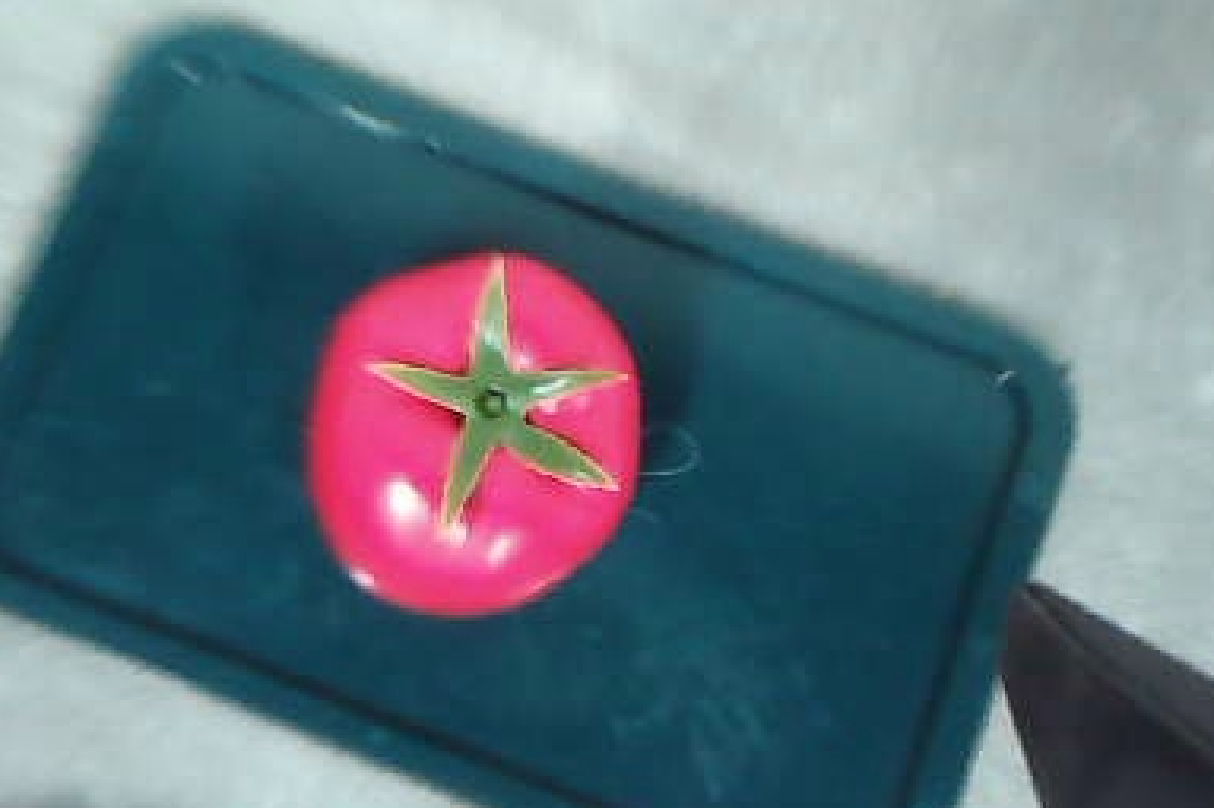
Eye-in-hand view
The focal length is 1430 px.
Prompt: What's the tomato's width?
Response: 3 in

Prompt: Next, the distance between the dark tray located at (743, 708) and the tomato located at (473, 413).
Response: 5 in

